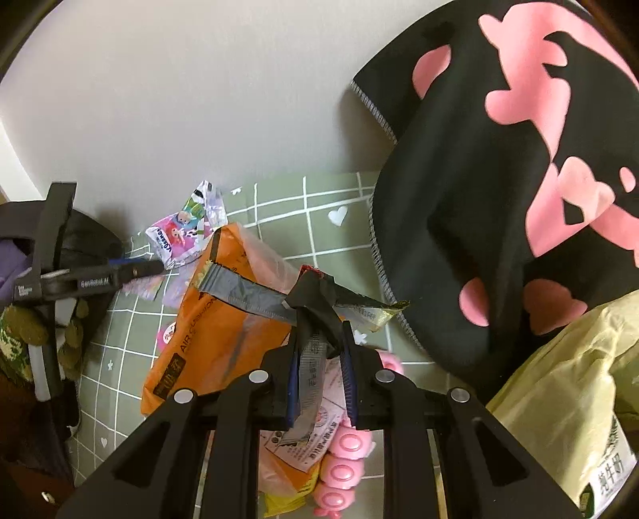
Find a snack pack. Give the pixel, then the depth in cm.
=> column 180, row 236, 22.8 centimeters
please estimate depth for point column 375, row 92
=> 13.6 centimeters
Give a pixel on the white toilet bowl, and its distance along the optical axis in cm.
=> I can't answer that: there isn't a white toilet bowl in the photo.
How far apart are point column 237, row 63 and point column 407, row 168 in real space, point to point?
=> 15.3 centimeters
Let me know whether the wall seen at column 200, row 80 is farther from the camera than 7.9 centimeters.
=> yes
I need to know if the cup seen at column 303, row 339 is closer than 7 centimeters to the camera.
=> This photo doesn't show any cup.
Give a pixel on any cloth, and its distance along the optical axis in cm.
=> column 280, row 224, 20.1 centimeters
